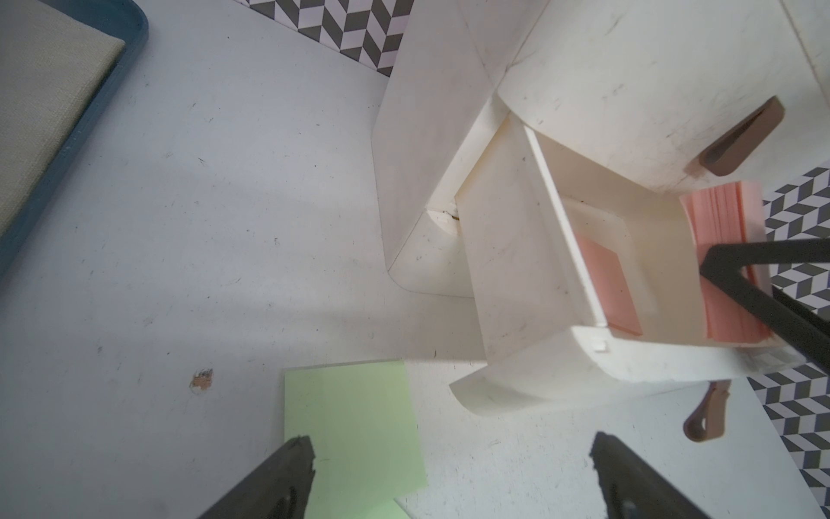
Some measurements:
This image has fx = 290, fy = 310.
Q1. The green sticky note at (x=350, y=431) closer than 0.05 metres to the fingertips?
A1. no

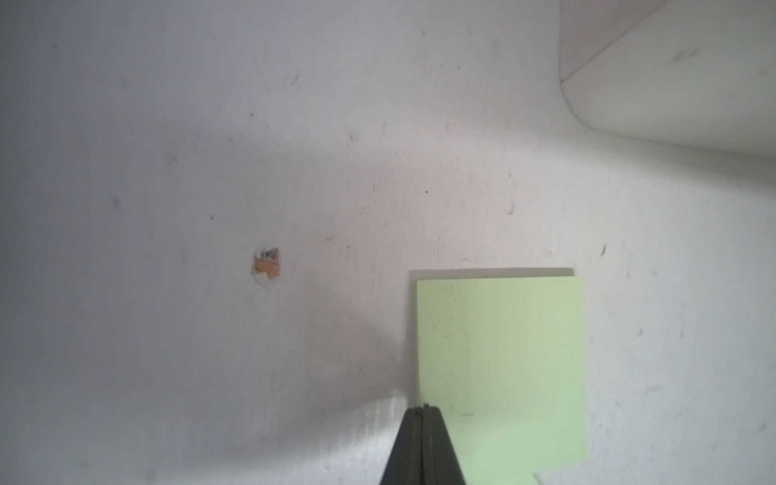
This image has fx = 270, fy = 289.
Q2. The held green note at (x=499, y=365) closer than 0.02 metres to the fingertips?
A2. no

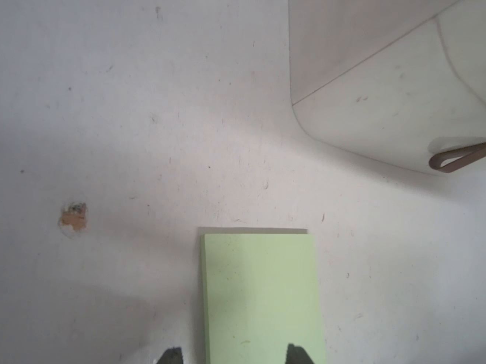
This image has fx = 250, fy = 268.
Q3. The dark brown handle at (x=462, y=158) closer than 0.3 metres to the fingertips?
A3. yes

